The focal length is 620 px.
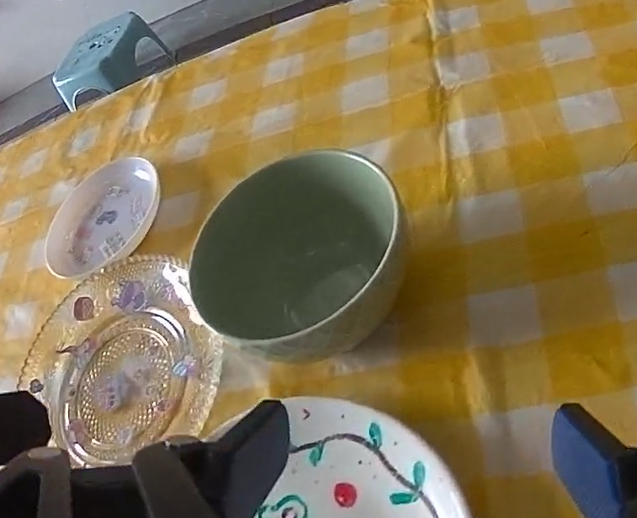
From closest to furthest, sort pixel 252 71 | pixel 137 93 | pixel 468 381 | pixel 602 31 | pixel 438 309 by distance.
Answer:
1. pixel 468 381
2. pixel 438 309
3. pixel 602 31
4. pixel 252 71
5. pixel 137 93

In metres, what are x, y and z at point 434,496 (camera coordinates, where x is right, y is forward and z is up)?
(0.040, 0.216, -0.087)

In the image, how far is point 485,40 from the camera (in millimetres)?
363

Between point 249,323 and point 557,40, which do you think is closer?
point 249,323

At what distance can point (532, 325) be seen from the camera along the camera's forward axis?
0.821 feet

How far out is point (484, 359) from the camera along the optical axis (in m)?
0.251

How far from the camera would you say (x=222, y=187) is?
38.2 cm

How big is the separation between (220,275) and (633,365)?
0.180 meters

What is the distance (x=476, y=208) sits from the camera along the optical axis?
29.6 cm

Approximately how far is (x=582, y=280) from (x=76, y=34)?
1634mm

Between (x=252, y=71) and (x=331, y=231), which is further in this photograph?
(x=252, y=71)

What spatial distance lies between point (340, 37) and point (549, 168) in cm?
20.1

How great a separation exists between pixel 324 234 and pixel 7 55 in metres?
1.679

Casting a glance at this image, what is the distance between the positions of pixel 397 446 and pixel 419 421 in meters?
0.019

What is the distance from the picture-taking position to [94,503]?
8.5 cm

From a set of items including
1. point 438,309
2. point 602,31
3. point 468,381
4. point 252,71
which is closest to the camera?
point 468,381

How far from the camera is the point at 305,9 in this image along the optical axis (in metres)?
1.280

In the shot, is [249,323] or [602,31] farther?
[602,31]

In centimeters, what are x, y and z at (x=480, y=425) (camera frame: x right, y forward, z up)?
(6.2, 23.6, -6.6)

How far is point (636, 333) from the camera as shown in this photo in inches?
8.98

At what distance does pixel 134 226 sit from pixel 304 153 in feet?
0.515

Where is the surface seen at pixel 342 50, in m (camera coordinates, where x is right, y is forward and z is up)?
(0.013, 0.417, 0.142)

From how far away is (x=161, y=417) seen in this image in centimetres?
29.9
